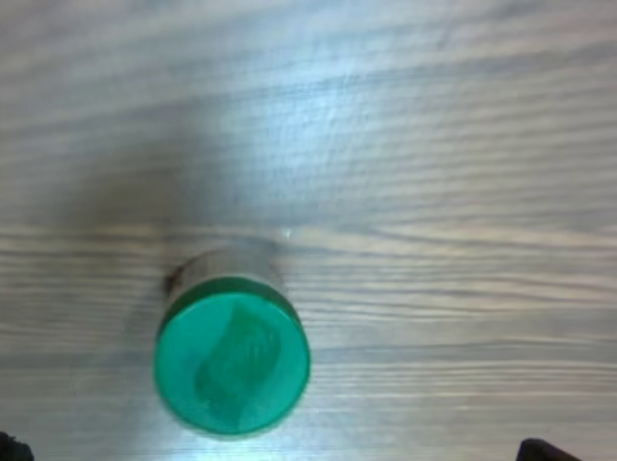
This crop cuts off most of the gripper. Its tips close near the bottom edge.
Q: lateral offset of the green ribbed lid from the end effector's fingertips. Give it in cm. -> Maybe 1.5 centimetres left.
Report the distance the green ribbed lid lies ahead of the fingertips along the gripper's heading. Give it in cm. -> 10.3 centimetres forward.
